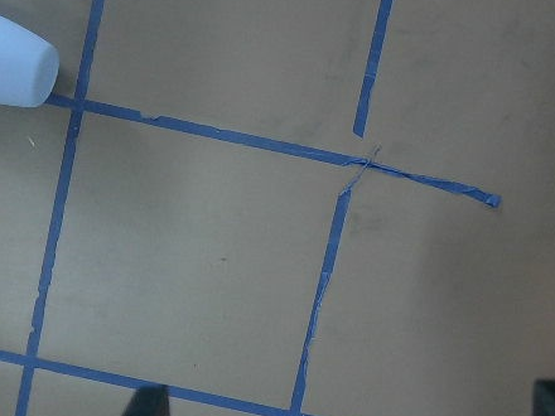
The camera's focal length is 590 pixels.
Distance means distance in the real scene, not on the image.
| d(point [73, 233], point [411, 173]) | 0.304 m |
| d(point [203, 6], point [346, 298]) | 0.284 m |
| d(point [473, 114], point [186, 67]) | 0.253 m |
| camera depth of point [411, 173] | 0.509 m |
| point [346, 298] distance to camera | 0.525 m |
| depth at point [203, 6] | 0.500 m |
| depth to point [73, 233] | 0.530 m |
